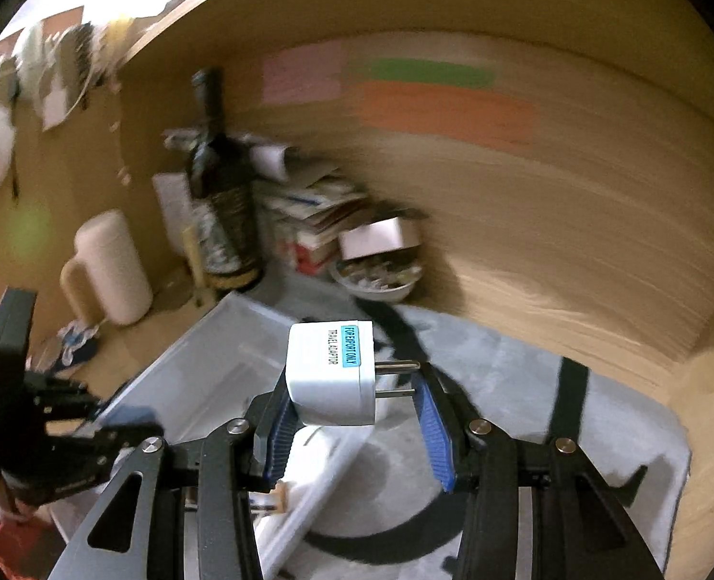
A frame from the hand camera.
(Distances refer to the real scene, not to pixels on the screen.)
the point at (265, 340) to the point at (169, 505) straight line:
9 inches
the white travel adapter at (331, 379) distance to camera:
3 inches
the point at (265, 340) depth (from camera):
10 inches
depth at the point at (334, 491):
7 inches
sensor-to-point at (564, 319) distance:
12 inches
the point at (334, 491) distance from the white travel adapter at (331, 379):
6 inches
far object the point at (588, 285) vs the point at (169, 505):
the point at (588, 285)
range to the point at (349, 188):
14 inches
